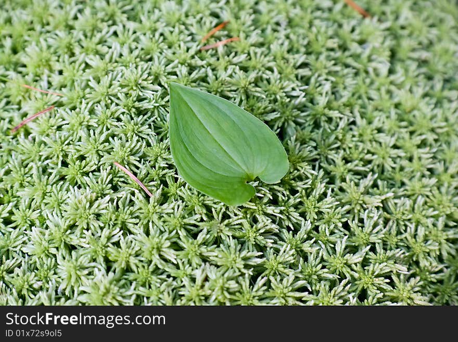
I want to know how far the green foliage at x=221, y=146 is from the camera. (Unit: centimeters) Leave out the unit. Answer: 23.0
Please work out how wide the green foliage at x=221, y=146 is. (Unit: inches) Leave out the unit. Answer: 1.3
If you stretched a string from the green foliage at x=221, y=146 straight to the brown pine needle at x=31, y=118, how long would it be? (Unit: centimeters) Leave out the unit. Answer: 7.6
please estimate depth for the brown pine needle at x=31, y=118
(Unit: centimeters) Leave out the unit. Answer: 24.9
